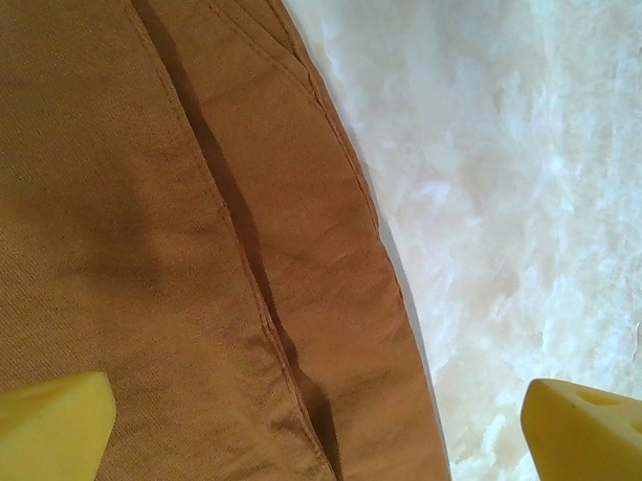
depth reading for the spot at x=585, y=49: 219 mm
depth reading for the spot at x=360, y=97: 163 mm
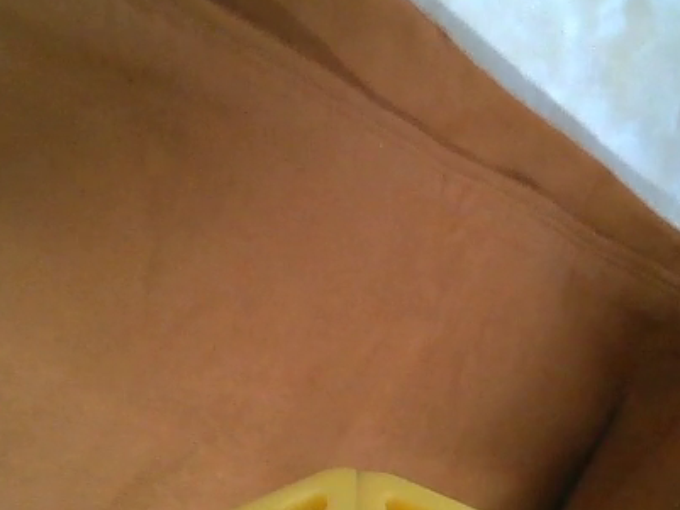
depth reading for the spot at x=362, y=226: 188 mm
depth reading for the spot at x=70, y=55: 140 mm
